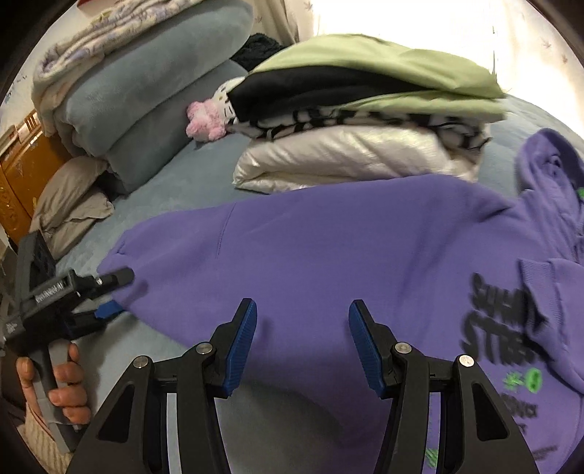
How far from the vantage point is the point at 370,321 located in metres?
0.093

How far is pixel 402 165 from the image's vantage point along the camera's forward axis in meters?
0.189

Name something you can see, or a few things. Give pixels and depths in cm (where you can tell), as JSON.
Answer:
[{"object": "purple sweatshirt", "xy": [347, 248], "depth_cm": 16.5}, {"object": "grey-blue bed", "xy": [182, 190]}]

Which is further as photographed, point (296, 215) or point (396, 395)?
point (296, 215)

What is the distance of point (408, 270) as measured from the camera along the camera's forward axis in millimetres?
151

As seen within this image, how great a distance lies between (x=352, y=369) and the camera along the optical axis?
0.119 meters

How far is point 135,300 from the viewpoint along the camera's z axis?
0.573 feet

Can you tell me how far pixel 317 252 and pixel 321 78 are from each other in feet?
0.564

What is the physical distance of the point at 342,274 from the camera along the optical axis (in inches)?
6.20

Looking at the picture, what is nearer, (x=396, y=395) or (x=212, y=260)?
(x=396, y=395)

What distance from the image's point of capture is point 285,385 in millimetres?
123

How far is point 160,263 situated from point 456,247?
26.4 cm

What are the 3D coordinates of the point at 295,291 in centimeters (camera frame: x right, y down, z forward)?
(0.1, 3.1, 15.6)

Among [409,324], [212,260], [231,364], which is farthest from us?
[212,260]

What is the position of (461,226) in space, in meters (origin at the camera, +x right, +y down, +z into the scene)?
(0.145, -0.018, 0.155)

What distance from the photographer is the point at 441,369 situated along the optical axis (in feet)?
0.202

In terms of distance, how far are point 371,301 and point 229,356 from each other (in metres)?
0.104

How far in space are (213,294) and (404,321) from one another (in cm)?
14.2
